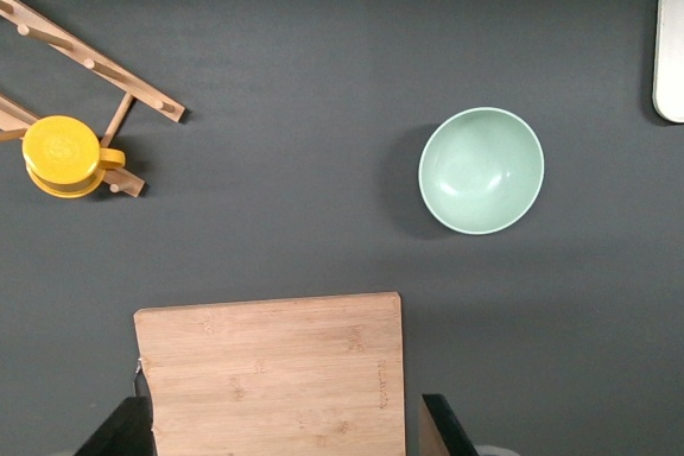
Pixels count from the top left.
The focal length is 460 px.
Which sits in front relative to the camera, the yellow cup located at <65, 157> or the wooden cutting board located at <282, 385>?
The yellow cup is nearer.
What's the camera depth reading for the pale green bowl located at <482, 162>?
Roughly 527 mm from the viewpoint.
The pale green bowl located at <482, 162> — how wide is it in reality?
About 134 mm.
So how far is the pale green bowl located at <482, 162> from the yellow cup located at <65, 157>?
Close to 440 mm.
